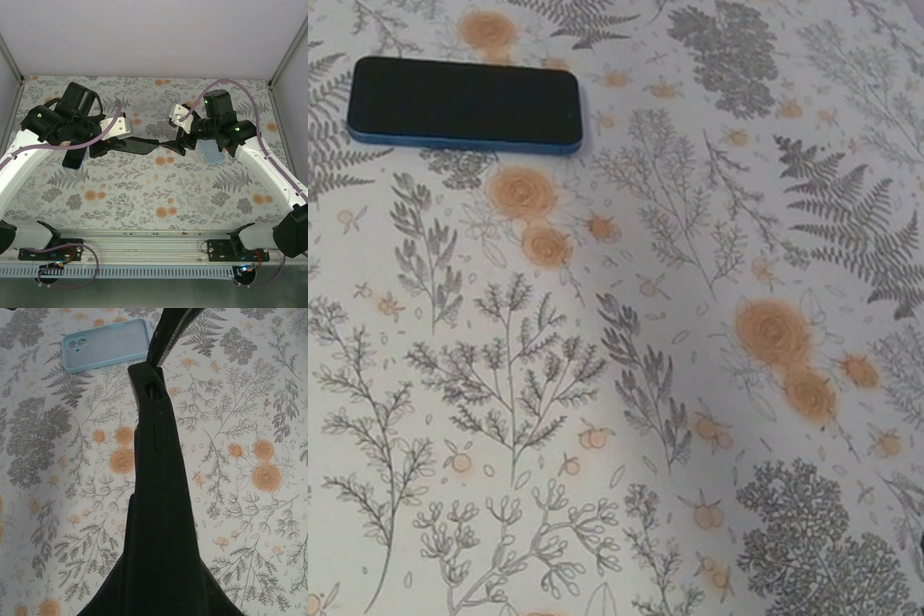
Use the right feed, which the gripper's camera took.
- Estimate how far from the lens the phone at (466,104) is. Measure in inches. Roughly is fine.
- 18 in.
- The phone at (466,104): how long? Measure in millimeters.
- 149 mm.
